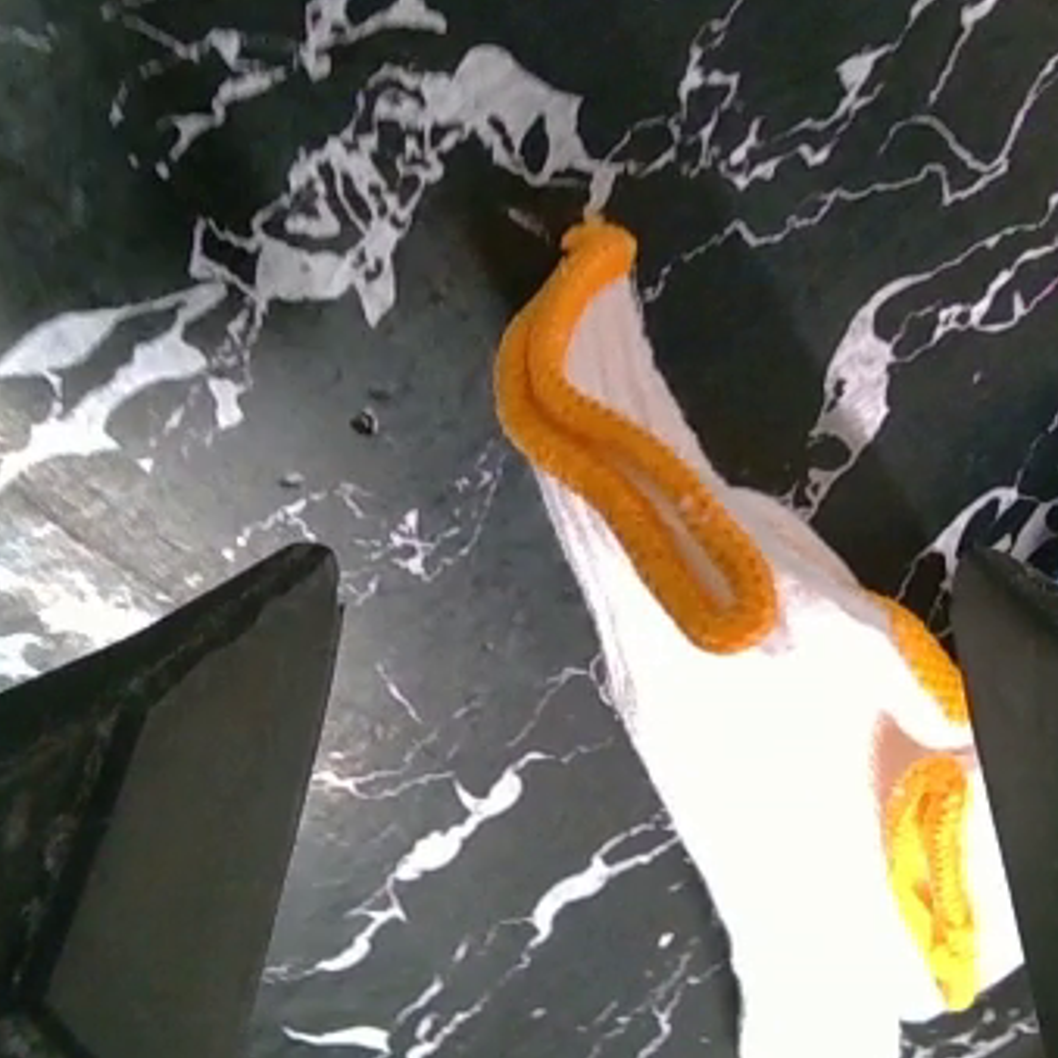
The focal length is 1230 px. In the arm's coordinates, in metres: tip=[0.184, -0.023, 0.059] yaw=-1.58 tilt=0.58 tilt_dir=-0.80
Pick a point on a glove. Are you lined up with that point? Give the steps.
Glove: at (788, 703)
Spot straight below the gripper: (644, 573)
Offset right in the image ≈ 0.037 m
Offset up in the image ≈ -0.054 m
Image right, in the arm's axes = (cos(yaw), sin(yaw)) = (cos(-1.58), sin(-1.58)) = (-0.009, -1.000)
Image up, in the arm's axes = (-sin(yaw), cos(yaw)) = (1.000, -0.009)
Move = offset right × image right + offset up × image up = 0.037 × (-0.009, -1.000) + (-0.054) × (1.000, -0.009) = (-0.054, -0.037) m
Target = tip + move = (0.184, -0.023) + (-0.054, -0.037) = (0.130, -0.060) m
Distance to move = √((-0.054)² + (-0.037)²) = 0.065 m
Lined up (within 0.02 m)? 0.065 ≥ 0.02, so no
